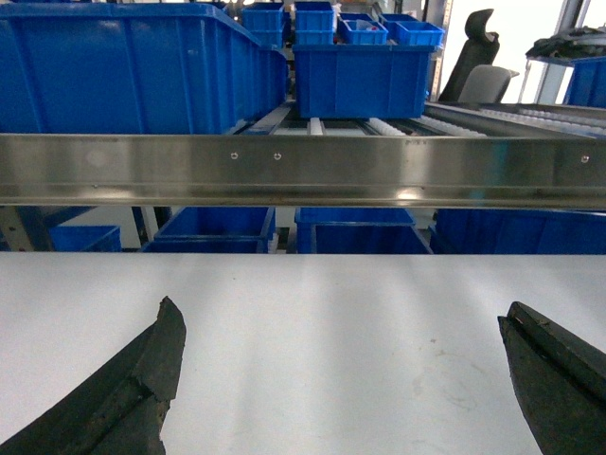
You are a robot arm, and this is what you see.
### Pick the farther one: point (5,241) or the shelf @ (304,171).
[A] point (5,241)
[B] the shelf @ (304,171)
[A]

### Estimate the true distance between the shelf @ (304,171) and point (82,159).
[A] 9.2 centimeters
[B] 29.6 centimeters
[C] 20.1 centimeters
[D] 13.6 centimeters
[B]

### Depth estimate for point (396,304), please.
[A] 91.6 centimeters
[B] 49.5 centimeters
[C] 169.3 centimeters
[B]

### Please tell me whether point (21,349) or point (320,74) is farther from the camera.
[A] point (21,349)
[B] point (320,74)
[B]

